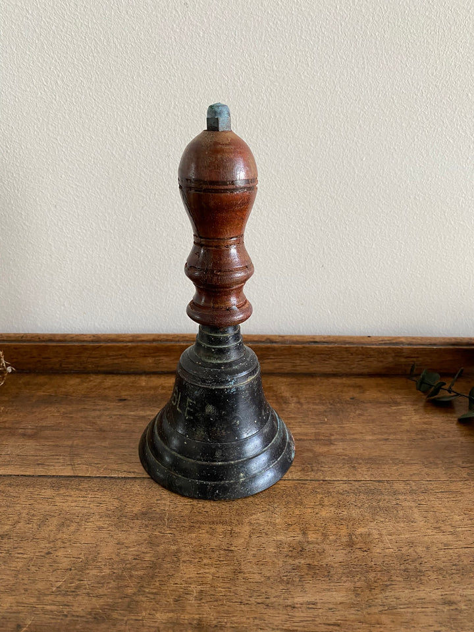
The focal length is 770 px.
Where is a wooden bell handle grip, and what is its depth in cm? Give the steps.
Location: (218, 220)
Opposite edges: (216, 103), (220, 326)
Size in pixels = √((220 - 216)² + (326 - 103)²) = 223 px
Actual size ≈ 12.5 cm
Distance from the camera = focal length × actual size / size in pixels = 770 × 12.5 / 223 = 43.2 cm
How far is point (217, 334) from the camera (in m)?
0.464
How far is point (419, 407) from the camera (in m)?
0.556
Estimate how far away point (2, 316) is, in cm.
61.0
